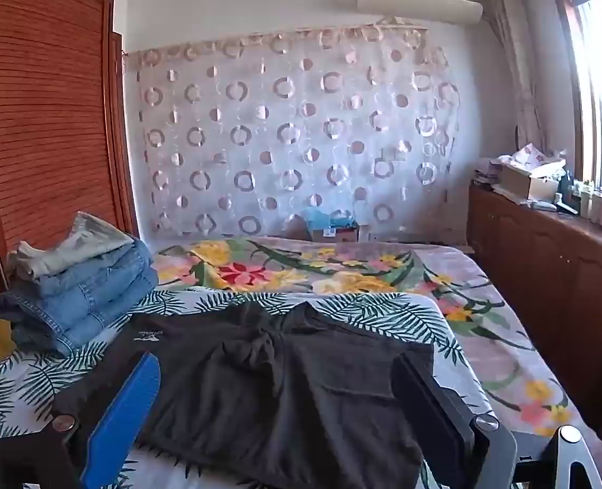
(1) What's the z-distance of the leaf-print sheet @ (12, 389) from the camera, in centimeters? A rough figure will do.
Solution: That's 23 cm.
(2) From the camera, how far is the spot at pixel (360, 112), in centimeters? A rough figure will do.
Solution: Looks like 190 cm.
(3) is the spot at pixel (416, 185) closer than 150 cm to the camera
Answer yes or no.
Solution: No.
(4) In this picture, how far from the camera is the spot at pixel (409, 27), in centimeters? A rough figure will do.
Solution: Depth: 171 cm.
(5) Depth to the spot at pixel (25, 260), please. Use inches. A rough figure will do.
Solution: Roughly 12 in.
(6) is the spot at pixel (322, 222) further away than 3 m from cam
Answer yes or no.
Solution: No.
